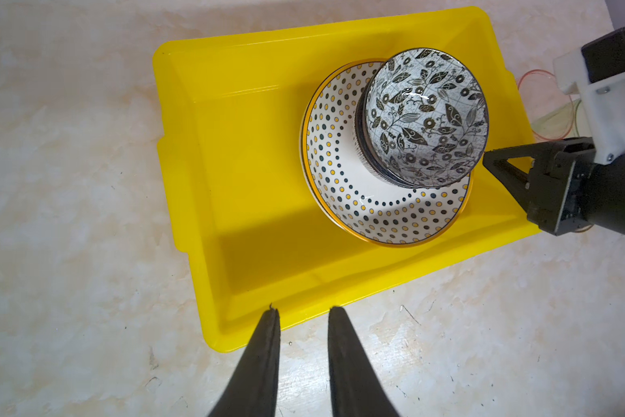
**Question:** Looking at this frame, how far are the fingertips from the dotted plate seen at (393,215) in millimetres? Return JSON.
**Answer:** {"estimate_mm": 235}

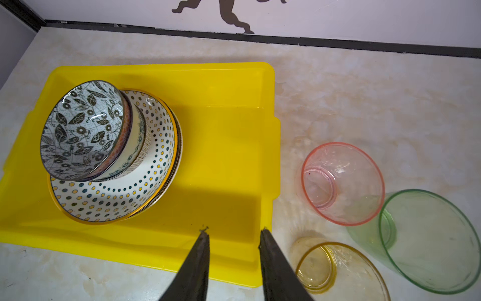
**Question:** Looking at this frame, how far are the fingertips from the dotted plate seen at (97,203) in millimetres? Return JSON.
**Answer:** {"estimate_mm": 270}

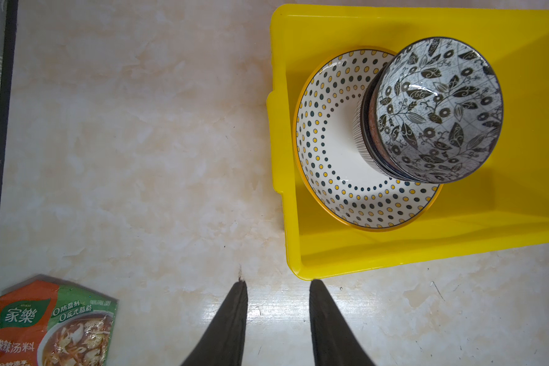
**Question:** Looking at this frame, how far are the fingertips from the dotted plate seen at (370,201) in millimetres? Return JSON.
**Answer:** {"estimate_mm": 211}

